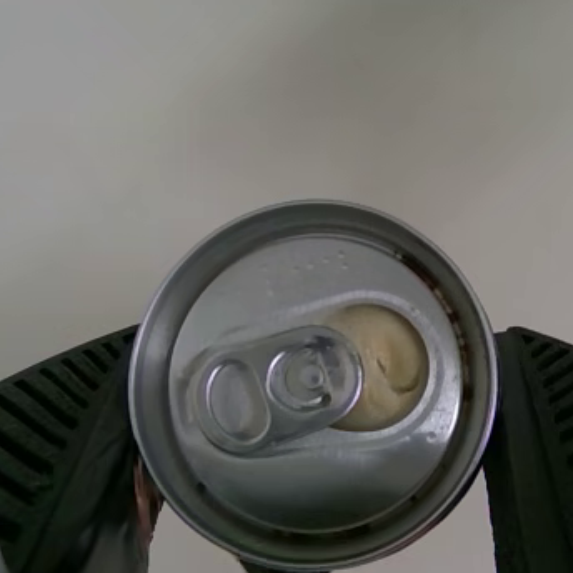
I want to know how far the can is from the camera.
Its depth is about 97 mm.
check: width of the can < 140 mm? Yes or no?
Yes.
